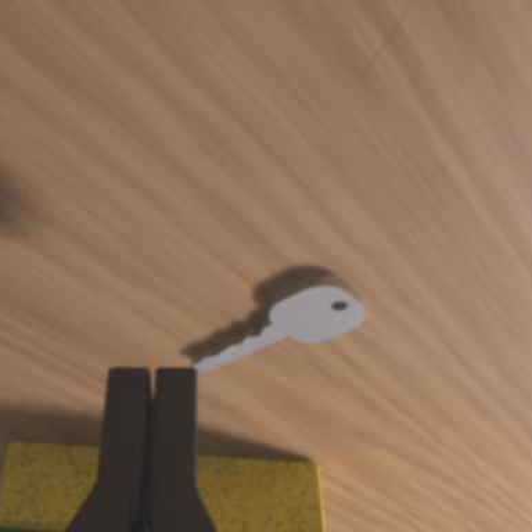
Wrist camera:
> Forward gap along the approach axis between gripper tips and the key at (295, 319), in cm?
2.2 centimeters.
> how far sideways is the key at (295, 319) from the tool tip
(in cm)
3.3 centimeters to the right.
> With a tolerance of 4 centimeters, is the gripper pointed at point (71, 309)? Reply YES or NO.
YES.
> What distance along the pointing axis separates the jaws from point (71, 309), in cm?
2.6 centimeters.
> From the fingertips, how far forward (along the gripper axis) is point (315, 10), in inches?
1.0 inches.
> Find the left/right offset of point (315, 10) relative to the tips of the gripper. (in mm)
29 millimeters to the right.
